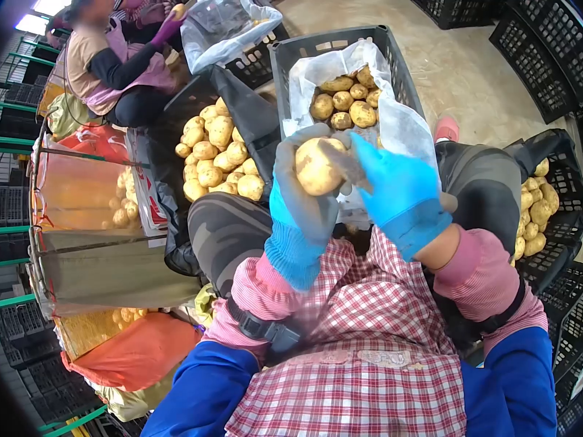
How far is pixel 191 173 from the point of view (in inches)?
27.18

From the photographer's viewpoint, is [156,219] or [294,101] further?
[156,219]

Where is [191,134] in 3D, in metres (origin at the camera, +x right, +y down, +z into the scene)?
(-0.328, -0.272, 0.643)

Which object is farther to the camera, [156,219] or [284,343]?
[156,219]

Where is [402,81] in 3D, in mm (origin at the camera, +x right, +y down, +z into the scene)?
(267, -336, 422)

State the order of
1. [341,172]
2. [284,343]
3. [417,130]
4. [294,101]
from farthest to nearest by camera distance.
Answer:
[294,101] > [417,130] > [284,343] > [341,172]

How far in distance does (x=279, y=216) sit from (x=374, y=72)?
444 mm

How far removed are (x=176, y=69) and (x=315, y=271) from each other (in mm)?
1266

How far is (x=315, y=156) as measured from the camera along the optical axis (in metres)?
0.213

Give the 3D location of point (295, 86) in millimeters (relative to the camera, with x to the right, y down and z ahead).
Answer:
(7, -358, 531)

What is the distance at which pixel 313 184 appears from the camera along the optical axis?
22.6 centimetres

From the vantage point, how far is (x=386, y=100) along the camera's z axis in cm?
41.5

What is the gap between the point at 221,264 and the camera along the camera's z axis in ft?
1.101

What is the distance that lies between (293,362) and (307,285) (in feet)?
0.322

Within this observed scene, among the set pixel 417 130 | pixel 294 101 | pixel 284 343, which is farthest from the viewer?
pixel 294 101

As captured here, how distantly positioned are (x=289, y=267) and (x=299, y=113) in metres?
0.416

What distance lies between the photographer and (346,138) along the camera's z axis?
234 mm

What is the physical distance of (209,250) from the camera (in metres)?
0.333

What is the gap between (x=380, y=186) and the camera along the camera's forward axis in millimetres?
205

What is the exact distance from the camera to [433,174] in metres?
0.199

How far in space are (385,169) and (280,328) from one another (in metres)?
0.239

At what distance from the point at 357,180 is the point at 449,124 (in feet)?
2.133
